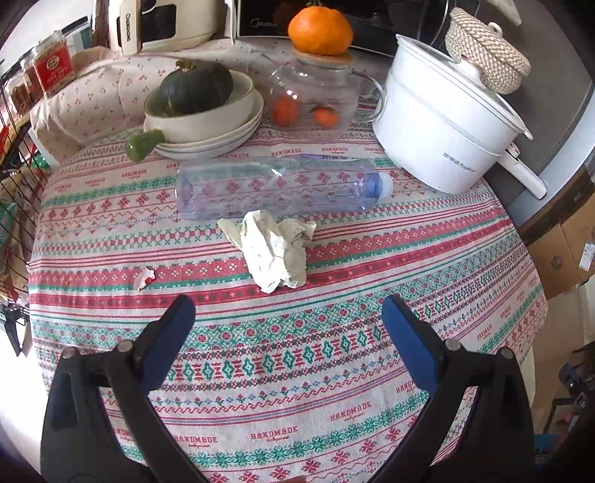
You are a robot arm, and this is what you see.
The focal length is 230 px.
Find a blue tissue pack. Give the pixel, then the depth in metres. blue tissue pack not found
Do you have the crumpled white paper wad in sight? yes
